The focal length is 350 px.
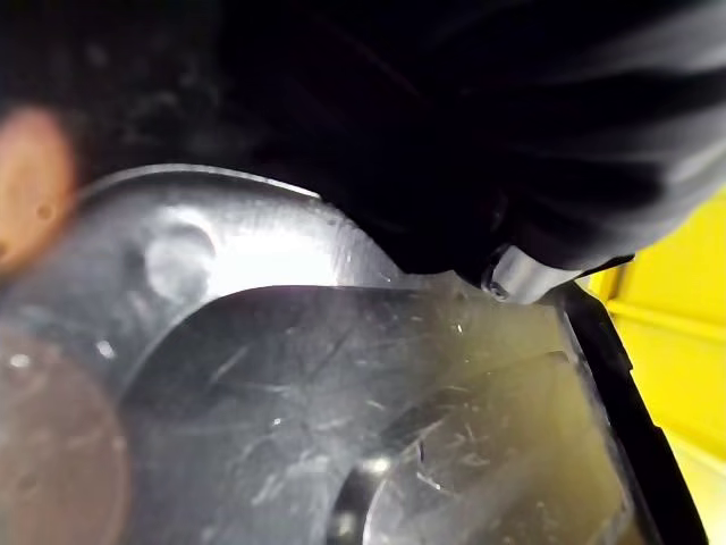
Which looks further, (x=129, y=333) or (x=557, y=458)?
(x=557, y=458)

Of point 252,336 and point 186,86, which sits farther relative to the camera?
point 252,336

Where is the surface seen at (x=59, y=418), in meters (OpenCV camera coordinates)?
(-0.062, 0.025, 0.072)

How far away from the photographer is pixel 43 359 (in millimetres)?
70

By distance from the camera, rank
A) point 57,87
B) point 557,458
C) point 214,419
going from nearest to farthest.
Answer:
point 57,87 → point 214,419 → point 557,458

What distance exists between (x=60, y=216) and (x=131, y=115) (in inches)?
0.97

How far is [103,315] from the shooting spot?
3.03 inches

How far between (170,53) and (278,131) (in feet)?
0.08

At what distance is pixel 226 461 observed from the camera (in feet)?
0.28

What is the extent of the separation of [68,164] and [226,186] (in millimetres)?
30

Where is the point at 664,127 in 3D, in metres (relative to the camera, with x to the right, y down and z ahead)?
(0.049, -0.028, 0.059)

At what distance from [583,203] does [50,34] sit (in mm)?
106

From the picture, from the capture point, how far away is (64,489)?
87 millimetres

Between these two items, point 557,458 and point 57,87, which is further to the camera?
point 557,458

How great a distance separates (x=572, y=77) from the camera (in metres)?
0.06

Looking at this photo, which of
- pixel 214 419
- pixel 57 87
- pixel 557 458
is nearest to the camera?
pixel 57 87

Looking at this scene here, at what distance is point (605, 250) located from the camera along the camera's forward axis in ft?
0.28

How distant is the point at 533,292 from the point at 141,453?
11.0cm

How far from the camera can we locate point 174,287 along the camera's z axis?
86 millimetres

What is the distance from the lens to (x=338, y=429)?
104 mm

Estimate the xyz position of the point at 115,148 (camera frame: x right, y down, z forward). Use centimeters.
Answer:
(-5.2, -3.0, 7.3)

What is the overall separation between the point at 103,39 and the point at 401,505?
0.13 metres

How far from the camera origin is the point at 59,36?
0.06 metres
